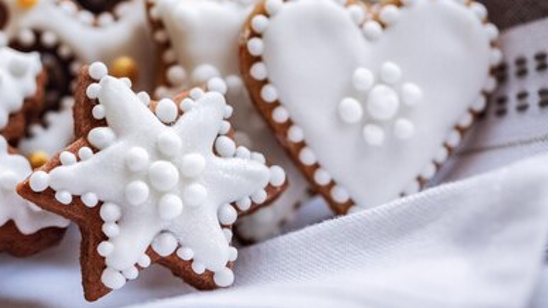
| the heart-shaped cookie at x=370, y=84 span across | 57 mm. |
